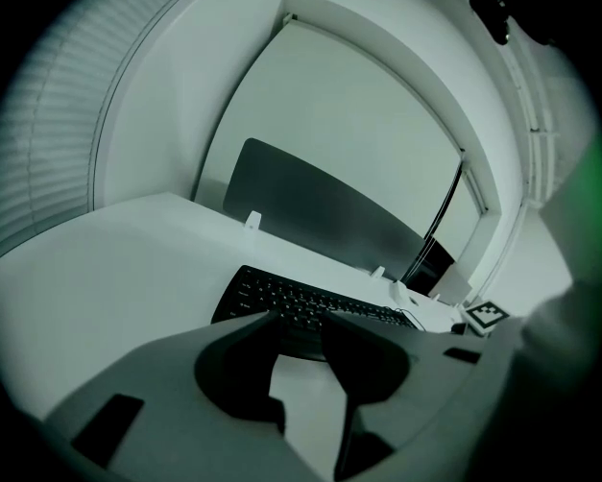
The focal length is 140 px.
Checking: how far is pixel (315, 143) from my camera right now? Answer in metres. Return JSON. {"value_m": 0.530}
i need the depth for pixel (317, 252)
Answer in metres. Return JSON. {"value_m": 0.516}
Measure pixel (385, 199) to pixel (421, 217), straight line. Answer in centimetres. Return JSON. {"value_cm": 31.4}
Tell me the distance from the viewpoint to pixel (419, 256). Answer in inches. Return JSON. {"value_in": 35.1}
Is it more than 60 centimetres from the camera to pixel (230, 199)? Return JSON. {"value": false}
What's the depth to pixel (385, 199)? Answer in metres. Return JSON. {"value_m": 0.658}
